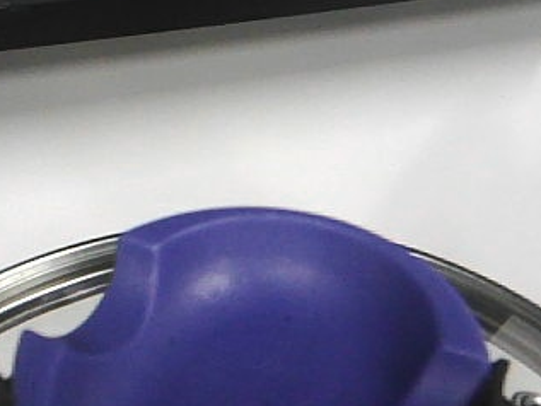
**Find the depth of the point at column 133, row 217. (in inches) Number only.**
16.0

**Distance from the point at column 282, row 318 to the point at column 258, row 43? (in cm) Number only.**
29.4

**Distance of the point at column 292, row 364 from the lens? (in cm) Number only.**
11.9

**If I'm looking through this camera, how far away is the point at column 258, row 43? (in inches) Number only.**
15.8

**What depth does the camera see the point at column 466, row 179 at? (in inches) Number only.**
19.2

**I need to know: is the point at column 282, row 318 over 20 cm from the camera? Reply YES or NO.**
NO

